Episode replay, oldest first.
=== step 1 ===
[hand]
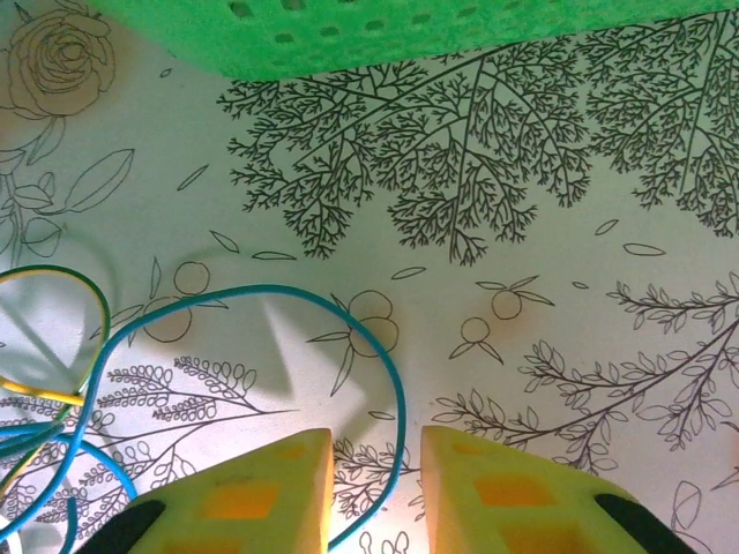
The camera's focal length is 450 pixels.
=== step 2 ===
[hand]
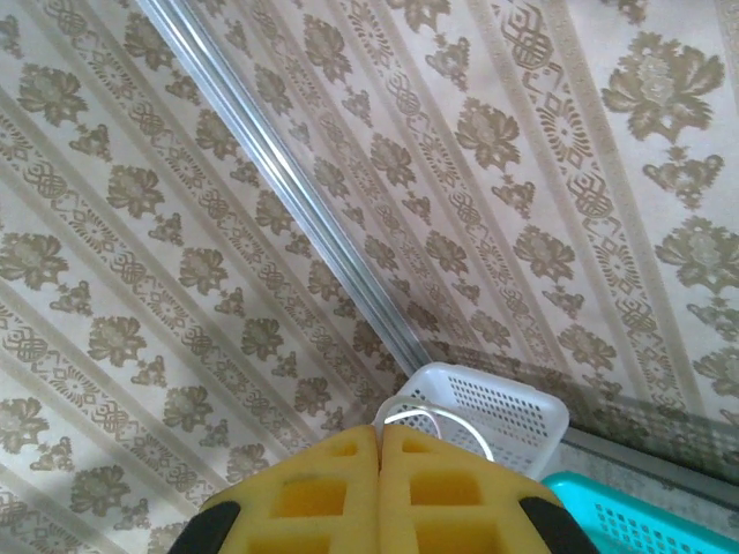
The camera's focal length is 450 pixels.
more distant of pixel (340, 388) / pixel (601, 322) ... Pixel (340, 388).
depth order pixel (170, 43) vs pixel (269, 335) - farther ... Pixel (269, 335).
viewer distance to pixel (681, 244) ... 34 cm.
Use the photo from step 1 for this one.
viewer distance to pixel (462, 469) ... 7 cm.
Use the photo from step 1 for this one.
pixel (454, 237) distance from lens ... 10 cm.
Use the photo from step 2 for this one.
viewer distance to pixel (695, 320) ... 38 cm.
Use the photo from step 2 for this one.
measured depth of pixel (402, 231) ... 60 cm.
